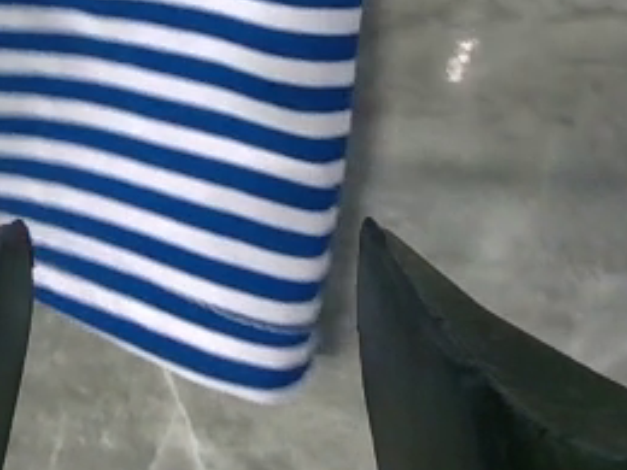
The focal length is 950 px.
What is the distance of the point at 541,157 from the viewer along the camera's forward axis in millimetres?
176

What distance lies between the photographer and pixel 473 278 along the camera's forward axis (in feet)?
0.629

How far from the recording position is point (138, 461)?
9.73 inches

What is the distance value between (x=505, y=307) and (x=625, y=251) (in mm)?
26

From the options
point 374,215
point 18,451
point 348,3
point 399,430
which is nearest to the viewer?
point 399,430

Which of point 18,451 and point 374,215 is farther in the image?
point 18,451

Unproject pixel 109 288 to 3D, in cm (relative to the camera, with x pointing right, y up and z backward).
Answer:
(-4.7, -1.2, -21.6)

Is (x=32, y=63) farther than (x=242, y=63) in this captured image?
Yes

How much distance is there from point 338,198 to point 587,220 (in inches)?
1.86

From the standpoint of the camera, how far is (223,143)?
19.0cm

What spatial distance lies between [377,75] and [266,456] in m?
0.099

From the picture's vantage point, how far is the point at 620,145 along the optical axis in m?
0.170

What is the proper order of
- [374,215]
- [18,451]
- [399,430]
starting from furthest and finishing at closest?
[18,451] > [374,215] > [399,430]

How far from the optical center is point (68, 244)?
21.7 cm

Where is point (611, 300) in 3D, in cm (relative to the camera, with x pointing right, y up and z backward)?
(5.5, -1.2, -18.4)

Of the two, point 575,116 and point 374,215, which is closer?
point 575,116

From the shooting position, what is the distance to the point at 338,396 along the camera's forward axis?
21.5 centimetres

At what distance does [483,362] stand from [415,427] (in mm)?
15

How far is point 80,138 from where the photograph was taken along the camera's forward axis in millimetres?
206

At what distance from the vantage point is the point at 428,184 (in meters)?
0.186

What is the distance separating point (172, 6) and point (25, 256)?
0.215 feet

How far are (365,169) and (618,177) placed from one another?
47mm

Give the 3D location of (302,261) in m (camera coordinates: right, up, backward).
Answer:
(-0.003, -0.005, -0.193)
